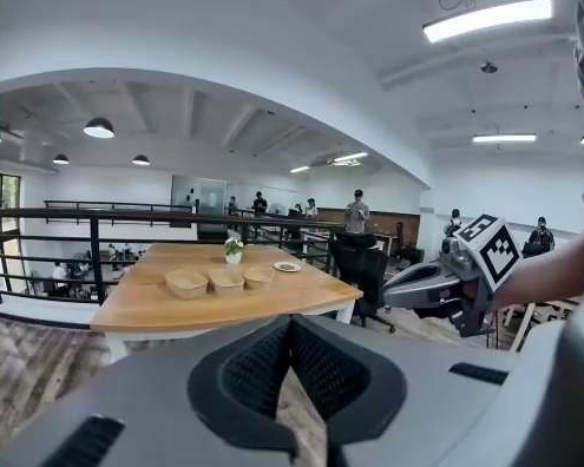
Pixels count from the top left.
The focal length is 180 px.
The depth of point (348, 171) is 557.4 cm.
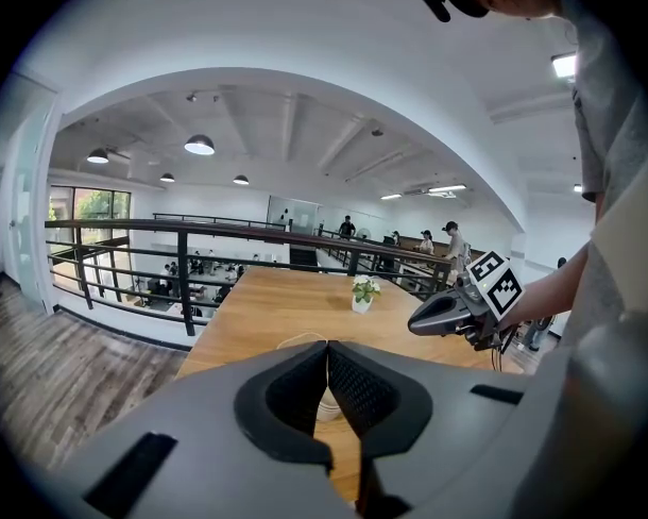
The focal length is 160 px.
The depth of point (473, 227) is 351.4 cm.
